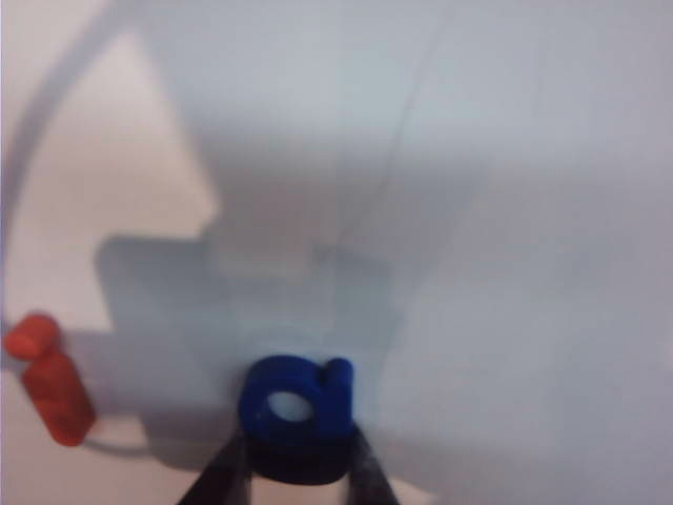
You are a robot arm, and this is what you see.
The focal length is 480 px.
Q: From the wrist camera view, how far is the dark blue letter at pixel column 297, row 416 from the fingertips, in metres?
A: 0.004m
